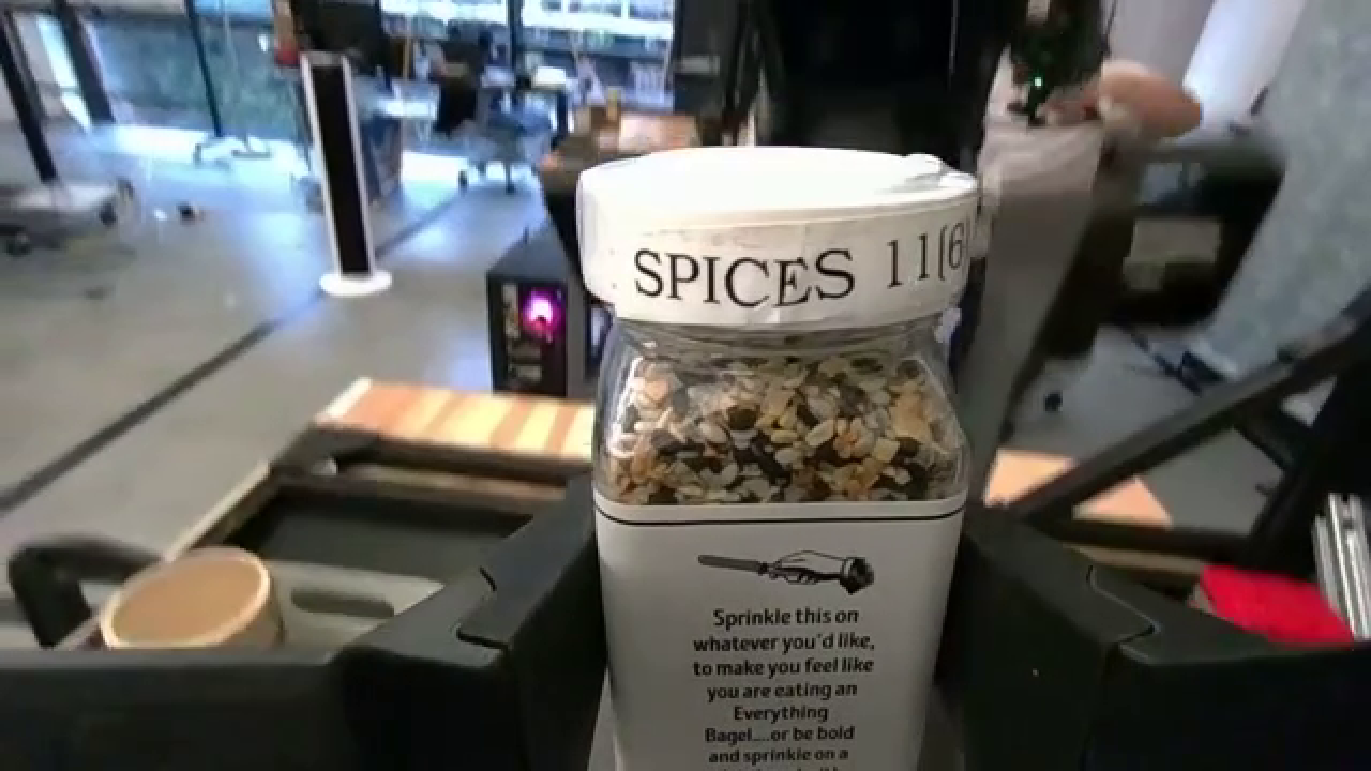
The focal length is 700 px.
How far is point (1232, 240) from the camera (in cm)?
16.5
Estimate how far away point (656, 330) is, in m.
0.071
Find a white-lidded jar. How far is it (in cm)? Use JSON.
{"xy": [778, 255], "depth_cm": 6.5}
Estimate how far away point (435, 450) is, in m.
0.564
